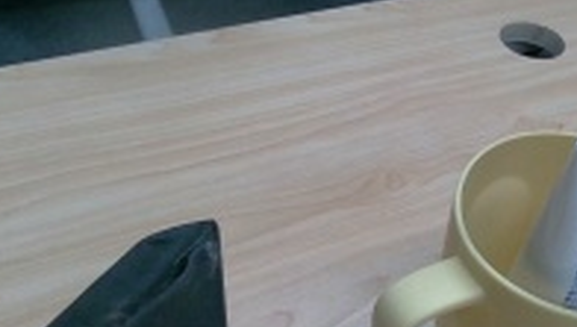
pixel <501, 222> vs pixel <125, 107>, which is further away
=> pixel <125, 107>
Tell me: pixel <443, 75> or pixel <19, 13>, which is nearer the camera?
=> pixel <443, 75>
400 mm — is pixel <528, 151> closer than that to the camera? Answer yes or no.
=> yes
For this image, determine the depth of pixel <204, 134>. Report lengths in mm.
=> 384
